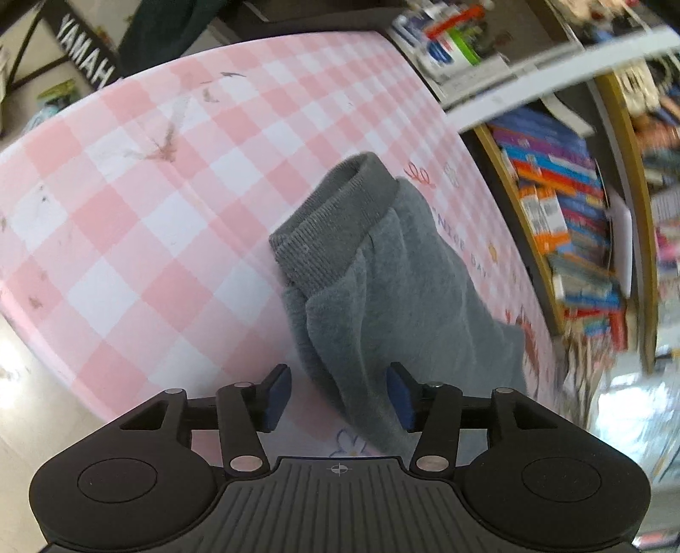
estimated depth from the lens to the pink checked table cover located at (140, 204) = 12.5 cm.
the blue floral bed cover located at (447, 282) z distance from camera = Not in the image.
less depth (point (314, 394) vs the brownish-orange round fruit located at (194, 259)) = Can't see any brownish-orange round fruit.
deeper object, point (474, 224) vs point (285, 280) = Point (474, 224).
